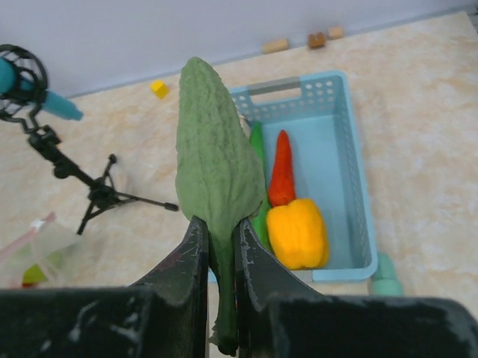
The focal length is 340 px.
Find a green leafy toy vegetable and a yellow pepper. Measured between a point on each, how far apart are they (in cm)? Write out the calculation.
Green leafy toy vegetable: pixel (218, 180), depth ≈ 13.4 cm
Yellow pepper: pixel (294, 219), depth ≈ 39.6 cm
Offset in the image plane ≈ 9.3 cm
Depth offset = 39.6 - 13.4 = 26.2 cm
Total distance = √(offset in the image plane² + depth offset²) = √(9.3² + 26.2²) = 27.8 cm
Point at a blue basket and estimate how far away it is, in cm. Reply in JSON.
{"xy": [314, 115], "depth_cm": 54.3}
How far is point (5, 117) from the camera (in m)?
0.42
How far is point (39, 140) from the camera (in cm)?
41.9
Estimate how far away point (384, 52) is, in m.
0.58
